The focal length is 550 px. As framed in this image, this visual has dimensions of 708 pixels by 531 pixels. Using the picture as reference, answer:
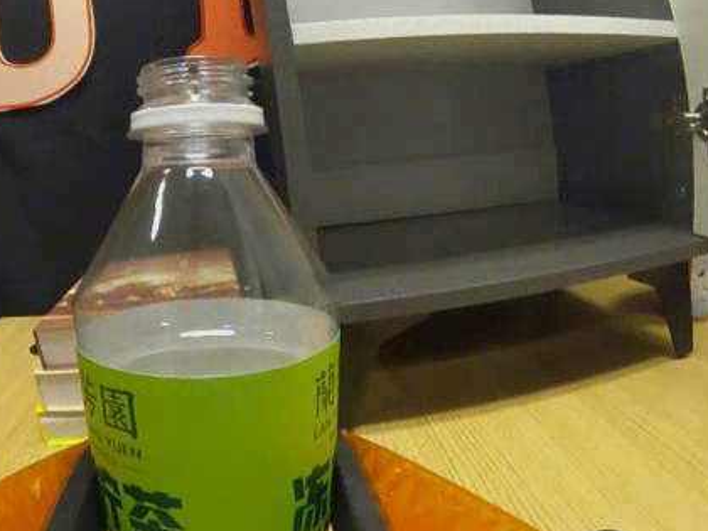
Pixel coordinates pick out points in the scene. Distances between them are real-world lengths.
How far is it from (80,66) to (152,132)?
2.386 feet

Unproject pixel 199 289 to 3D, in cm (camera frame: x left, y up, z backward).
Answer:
(2.9, -0.5, -10.0)

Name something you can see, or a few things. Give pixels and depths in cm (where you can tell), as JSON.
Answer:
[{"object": "clear bottle", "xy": [209, 430]}, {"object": "grey cabinet", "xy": [471, 93], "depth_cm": 58.2}, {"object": "wooden table", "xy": [656, 445]}]

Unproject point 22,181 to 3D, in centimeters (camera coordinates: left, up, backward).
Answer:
(50.6, 14.0, -70.4)

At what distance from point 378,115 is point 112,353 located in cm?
52.4

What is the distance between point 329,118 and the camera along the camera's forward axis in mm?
562

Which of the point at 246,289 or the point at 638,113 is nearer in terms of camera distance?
the point at 246,289

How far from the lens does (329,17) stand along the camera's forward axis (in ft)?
1.851

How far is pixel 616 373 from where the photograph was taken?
44.0 cm

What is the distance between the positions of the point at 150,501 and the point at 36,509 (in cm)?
2.8

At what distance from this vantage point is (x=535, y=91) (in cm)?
59.8

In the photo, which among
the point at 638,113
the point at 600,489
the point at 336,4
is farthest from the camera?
the point at 336,4

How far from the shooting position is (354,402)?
449 millimetres

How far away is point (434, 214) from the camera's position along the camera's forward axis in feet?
2.003

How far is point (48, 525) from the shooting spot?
0.088 m

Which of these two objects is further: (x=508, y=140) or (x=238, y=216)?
(x=508, y=140)

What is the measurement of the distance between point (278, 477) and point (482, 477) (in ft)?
0.907

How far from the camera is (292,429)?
0.343ft
